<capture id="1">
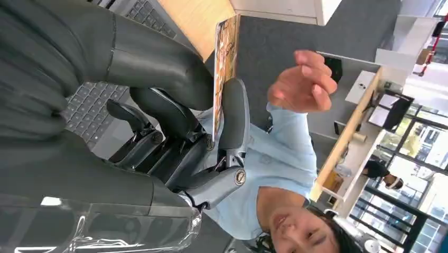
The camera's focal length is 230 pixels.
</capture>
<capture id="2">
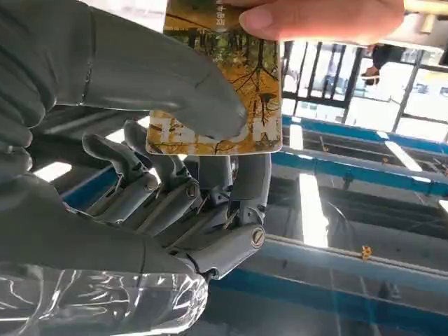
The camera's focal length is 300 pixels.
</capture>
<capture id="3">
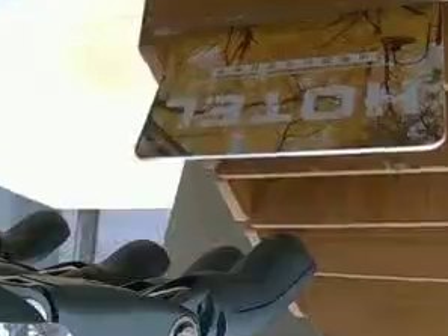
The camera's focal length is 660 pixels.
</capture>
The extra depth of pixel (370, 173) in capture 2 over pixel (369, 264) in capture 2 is 4 feet.
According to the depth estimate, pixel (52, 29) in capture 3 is 1 foot from the camera.
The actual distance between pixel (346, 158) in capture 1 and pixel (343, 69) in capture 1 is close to 3 feet.
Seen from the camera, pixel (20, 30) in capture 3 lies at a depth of 1 foot.
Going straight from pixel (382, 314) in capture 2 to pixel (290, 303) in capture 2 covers 2 feet.
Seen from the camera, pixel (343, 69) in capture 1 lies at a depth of 8 feet.
